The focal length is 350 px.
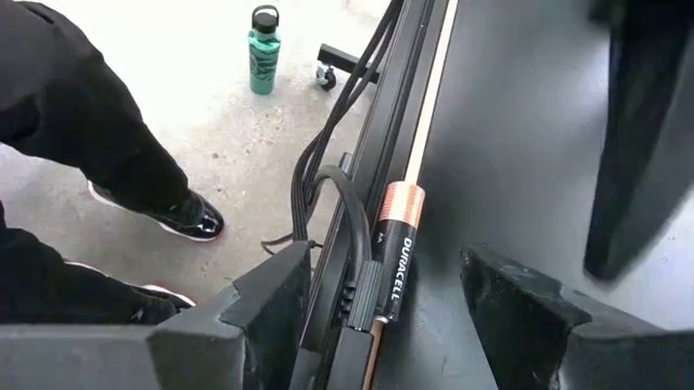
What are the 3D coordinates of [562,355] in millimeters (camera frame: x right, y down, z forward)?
(37, 28, 61)

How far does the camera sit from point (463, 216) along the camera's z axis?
0.15 m

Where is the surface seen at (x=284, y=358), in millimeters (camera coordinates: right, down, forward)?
(-15, 37, 80)

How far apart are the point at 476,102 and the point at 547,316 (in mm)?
129

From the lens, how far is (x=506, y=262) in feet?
0.28

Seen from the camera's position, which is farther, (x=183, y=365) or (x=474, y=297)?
(x=474, y=297)

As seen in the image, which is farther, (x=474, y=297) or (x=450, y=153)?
(x=450, y=153)

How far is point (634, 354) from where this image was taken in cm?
4.7

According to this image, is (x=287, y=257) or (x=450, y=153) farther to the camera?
(x=450, y=153)

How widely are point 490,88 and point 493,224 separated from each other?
7.2cm

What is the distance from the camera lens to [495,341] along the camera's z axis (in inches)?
3.32

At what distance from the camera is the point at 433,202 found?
14.5 cm

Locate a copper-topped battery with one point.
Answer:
(396, 255)

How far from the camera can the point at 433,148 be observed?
0.508 feet

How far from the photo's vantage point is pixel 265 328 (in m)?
0.07

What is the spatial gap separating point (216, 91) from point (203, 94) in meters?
0.04

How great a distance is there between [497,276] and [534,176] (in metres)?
0.10

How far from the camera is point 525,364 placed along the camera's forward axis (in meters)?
0.07
